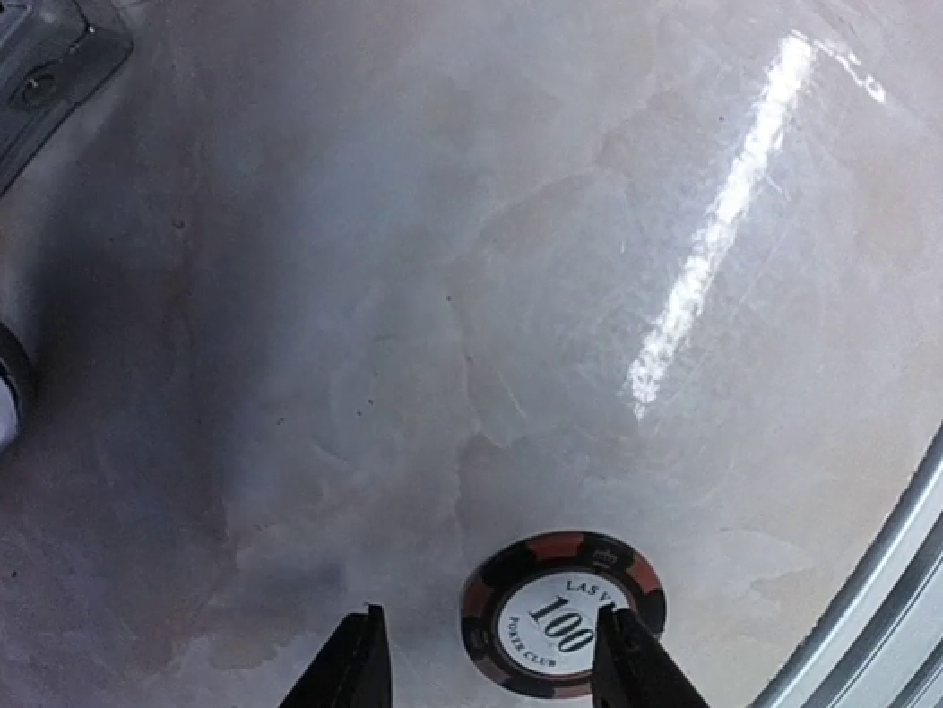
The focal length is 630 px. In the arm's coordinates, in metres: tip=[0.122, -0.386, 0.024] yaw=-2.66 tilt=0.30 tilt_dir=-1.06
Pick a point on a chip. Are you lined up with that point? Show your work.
Chip: pixel (535, 597)
Going straight down, the gripper lands at: (490, 580)
Error right in the image ~ 0.008 m
Error up in the image ~ -0.003 m
Image right, in the arm's axes = (cos(yaw), sin(yaw)) = (cos(-2.66), sin(-2.66)) = (-0.886, -0.463)
Image up, in the arm's axes = (-sin(yaw), cos(yaw)) = (0.463, -0.886)
Move = error right * image right + error up * image up = 0.008 * (-0.886, -0.463) + (-0.003) * (0.463, -0.886) = (-0.008, -0.001) m
Target = tip + move = (0.122, -0.386) + (-0.008, -0.001) = (0.114, -0.387) m
Distance to move = sqrt((-0.008)**2 + (-0.001)**2) = 0.008 m
Lined up (within 0.02 m)? 0.008 < 0.02, so yes
